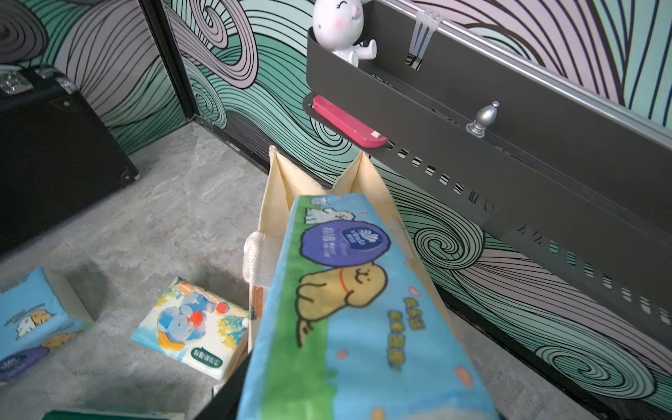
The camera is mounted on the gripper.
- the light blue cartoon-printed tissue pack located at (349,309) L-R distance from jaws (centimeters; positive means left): -0.2
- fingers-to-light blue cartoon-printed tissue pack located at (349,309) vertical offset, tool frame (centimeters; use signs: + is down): -2.4
